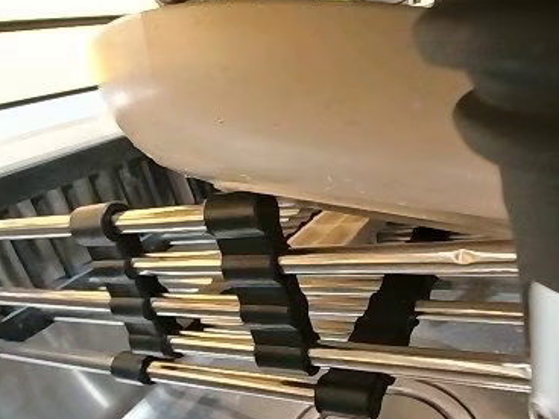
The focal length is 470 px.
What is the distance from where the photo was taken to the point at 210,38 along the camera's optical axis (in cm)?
9.9

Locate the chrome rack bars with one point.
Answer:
(204,302)

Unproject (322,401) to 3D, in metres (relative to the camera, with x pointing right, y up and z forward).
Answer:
(0.013, -0.059, 0.143)

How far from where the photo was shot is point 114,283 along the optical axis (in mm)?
173

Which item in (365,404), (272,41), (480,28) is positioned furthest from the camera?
(365,404)

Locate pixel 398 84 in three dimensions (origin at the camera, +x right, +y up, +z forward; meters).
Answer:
(0.022, 0.023, 0.086)

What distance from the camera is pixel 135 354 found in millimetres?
188

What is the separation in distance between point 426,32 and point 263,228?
7.5cm

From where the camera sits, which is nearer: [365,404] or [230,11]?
[230,11]

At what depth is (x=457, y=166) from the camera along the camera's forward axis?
8.8 cm

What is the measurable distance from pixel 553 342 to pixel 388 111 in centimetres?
4.8

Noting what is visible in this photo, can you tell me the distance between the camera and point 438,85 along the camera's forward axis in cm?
8.3

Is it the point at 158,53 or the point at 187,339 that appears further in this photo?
the point at 187,339

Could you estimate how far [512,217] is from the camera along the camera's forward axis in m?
0.07

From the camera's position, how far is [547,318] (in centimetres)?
6.9

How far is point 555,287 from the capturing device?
6.5cm

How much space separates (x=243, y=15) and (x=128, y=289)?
11.0 cm
